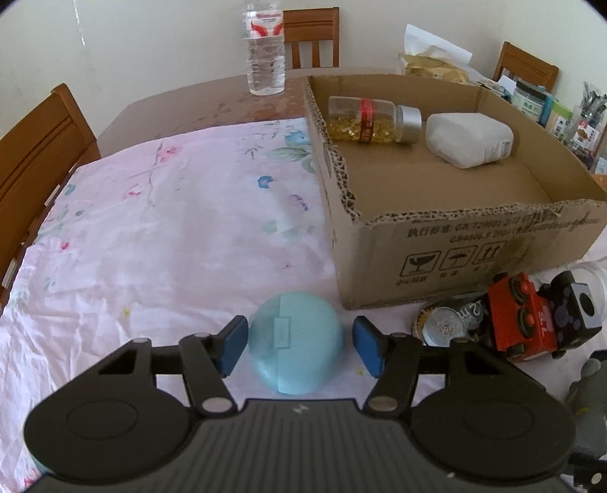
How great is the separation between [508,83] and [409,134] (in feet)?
4.285

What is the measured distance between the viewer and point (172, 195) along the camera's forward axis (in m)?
0.245

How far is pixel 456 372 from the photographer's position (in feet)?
0.234

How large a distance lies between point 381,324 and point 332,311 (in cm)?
3.7

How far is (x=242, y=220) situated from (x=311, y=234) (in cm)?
5.6

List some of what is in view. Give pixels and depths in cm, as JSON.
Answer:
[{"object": "matt corrugated cardboard box", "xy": [474, 243], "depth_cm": 12.7}, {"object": "smooth plastic turquoise case", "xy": [298, 341], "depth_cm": 13.3}]

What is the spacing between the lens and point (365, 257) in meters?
0.126

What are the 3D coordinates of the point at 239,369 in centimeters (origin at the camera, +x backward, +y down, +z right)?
(-14.7, 6.4, -3.4)

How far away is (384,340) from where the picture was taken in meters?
0.104

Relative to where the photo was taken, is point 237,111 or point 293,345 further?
point 237,111

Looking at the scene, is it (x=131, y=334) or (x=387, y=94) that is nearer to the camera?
(x=131, y=334)

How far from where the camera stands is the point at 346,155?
0.827ft

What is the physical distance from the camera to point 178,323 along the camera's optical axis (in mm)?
163

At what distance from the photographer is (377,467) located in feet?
0.130

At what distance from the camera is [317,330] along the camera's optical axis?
5.36 inches

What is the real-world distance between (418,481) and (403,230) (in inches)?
3.77

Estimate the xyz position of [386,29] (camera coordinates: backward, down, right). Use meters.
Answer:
(-0.904, -0.993, 0.379)

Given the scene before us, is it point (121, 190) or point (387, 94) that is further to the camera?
point (387, 94)
